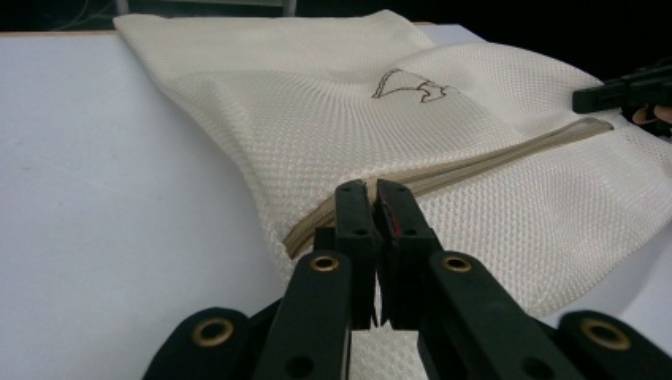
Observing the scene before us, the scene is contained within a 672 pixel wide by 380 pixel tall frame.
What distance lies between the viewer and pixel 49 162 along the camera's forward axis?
21.9cm

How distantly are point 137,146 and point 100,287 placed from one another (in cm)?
11.0

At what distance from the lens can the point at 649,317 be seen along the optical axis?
251mm

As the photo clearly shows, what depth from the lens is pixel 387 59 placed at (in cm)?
44.3

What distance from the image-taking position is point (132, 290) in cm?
17.8

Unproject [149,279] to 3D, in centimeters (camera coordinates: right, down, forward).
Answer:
(-10.0, 4.8, 18.4)

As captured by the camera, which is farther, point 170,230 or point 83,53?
point 83,53

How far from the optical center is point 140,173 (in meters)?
0.230

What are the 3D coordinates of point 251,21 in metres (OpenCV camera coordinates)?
(-0.107, -0.214, 0.432)

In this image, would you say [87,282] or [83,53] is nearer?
[87,282]

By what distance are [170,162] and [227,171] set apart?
0.040m

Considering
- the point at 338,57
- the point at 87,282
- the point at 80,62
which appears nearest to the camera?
the point at 87,282

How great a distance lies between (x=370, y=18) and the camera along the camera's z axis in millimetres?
514

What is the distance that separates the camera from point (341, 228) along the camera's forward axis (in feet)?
0.274

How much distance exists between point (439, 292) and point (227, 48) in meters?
0.377

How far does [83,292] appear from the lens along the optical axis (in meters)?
0.171

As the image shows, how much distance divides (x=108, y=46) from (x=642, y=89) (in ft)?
1.652

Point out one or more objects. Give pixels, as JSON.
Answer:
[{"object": "zipper", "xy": [444, 168]}]
